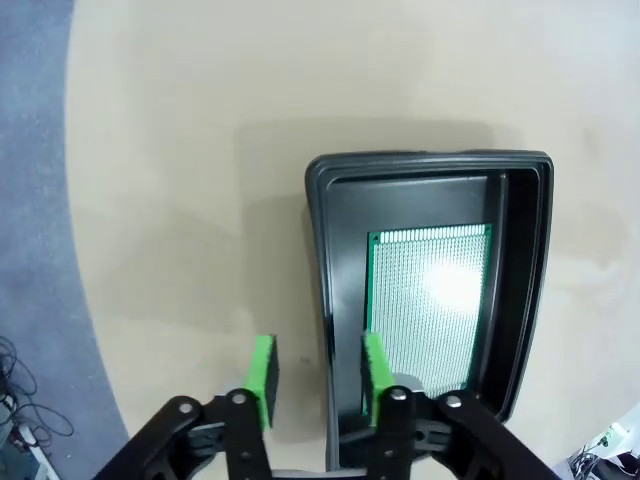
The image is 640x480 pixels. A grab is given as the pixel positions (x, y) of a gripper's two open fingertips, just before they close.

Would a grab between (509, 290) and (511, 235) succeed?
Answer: No

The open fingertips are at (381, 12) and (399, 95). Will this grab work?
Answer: No

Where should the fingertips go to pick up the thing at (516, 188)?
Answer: [[402, 119], [418, 204]]

